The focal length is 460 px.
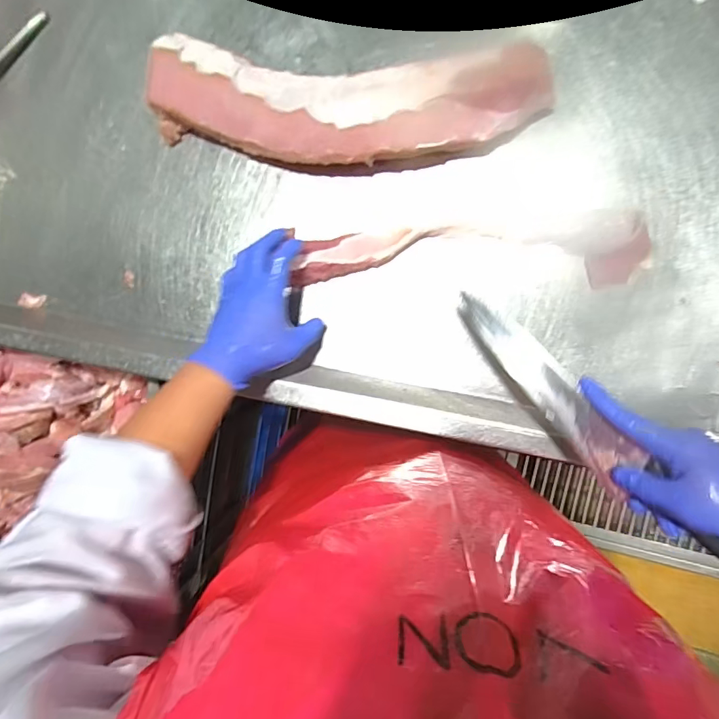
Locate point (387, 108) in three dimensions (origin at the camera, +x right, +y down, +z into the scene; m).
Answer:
(0.029, -0.258, 0.472)

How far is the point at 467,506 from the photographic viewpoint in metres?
0.34

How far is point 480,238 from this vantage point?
528mm

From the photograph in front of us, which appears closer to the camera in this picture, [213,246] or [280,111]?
[280,111]

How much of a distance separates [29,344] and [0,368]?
8.64 inches

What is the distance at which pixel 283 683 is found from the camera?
0.20 metres

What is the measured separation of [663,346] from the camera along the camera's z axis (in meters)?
0.50

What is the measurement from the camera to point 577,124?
49.9 centimetres

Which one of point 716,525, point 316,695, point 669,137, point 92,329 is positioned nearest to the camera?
point 316,695

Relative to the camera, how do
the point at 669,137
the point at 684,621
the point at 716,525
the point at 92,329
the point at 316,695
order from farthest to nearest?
1. the point at 684,621
2. the point at 92,329
3. the point at 669,137
4. the point at 716,525
5. the point at 316,695

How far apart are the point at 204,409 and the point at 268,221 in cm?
25.1

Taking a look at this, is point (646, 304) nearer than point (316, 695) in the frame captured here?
No

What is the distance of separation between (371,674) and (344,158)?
0.47 meters

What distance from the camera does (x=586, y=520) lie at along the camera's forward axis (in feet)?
4.43

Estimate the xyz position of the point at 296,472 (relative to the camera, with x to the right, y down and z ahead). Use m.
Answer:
(-0.082, 0.147, 0.599)

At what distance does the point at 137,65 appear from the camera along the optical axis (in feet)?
1.89

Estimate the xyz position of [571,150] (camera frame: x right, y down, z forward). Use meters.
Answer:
(0.232, -0.228, 0.501)

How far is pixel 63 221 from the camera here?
591 millimetres

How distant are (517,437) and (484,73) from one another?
37.5cm

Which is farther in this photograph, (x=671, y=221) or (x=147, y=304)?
(x=147, y=304)

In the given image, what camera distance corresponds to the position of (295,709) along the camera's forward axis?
0.612 ft

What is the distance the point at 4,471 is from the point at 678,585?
159.3 centimetres

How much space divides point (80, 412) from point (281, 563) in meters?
0.61
